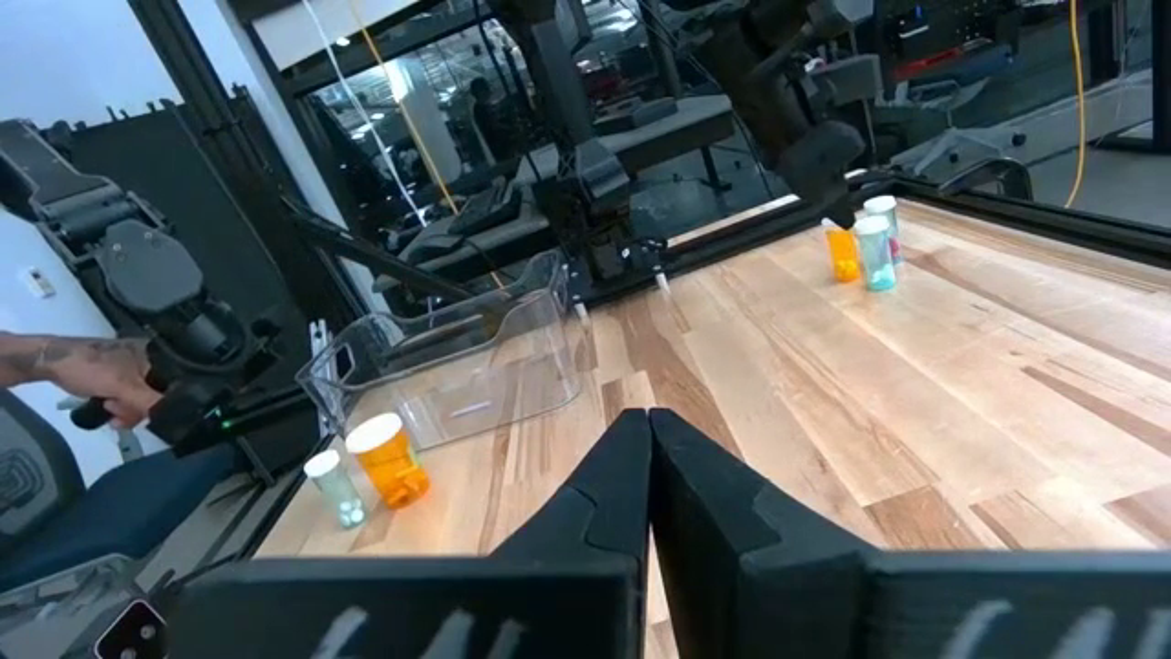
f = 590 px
If I'm looking through this camera, how far away is the white cap at (880, 204)?
A: 26.9 centimeters
B: 38.9 centimeters
C: 56.1 centimeters

C: 56.1 centimeters

camera to the orange bottle at (379, 440) distance pls
A: 45.2 centimeters
B: 30.5 centimeters

A: 45.2 centimeters

How wide is the orange bottle at (379, 440) from the gripper's point of view?
A: 3.9 centimeters
B: 6.0 centimeters
C: 2.6 centimeters

A: 3.9 centimeters

Please tell me how long the orange bottle at (379, 440) is.
A: 7.5 centimeters
B: 4.9 centimeters
C: 11.6 centimeters

A: 7.5 centimeters

